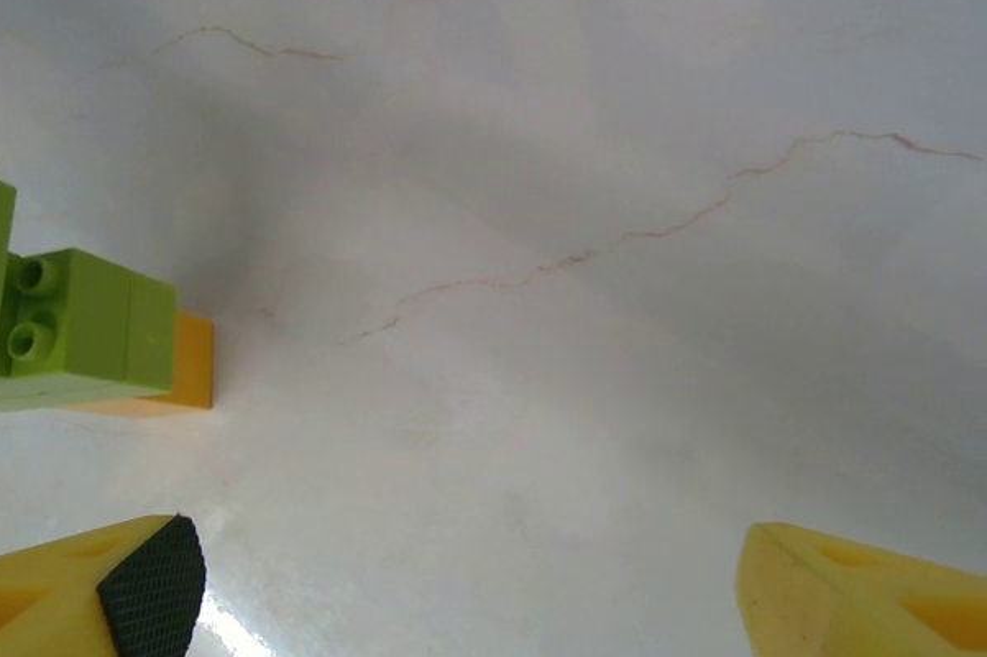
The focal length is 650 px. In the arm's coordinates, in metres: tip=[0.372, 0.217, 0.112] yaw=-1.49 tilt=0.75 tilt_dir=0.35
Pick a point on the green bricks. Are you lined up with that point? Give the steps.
Green bricks: at (76, 327)
Where the gripper would land, going straight down: (550, 518)
Error right in the image ≈ -0.105 m
Error up in the image ≈ 0.046 m
Image right, in the arm's axes = (cos(yaw), sin(yaw)) = (cos(-1.49), sin(-1.49)) = (0.081, -0.997)
Image up, in the arm's axes = (-sin(yaw), cos(yaw)) = (0.997, 0.081)
Move = error right × image right + error up × image up = -0.105 × (0.081, -0.997) + 0.046 × (0.997, 0.081) = (0.037, 0.108) m
New position = tip + move = (0.372, 0.217) + (0.037, 0.108) = (0.409, 0.325) m
Length of the move = √(0.037² + 0.108²) = 0.114 m
Lined up (within 0.02 m)? 0.114 ≥ 0.02, so no
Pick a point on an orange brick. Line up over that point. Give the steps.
Orange brick: at (188, 358)
Where the gripper would land, going straight down: (550, 518)
Error right in the image ≈ -0.119 m
Error up in the image ≈ 0.050 m
Image right, in the arm's axes = (cos(yaw), sin(yaw)) = (cos(-1.49), sin(-1.49)) = (0.081, -0.997)
Image up, in the arm's axes = (-sin(yaw), cos(yaw)) = (0.997, 0.081)
Move = error right × image right + error up × image up = -0.119 × (0.081, -0.997) + 0.050 × (0.997, 0.081) = (0.040, 0.123) m
New position = tip + move = (0.372, 0.217) + (0.040, 0.123) = (0.412, 0.340) m
Length of the move = √(0.040² + 0.123²) = 0.129 m
Lined up to begin with (within 0.02 m)? 0.129 ≥ 0.02, so no
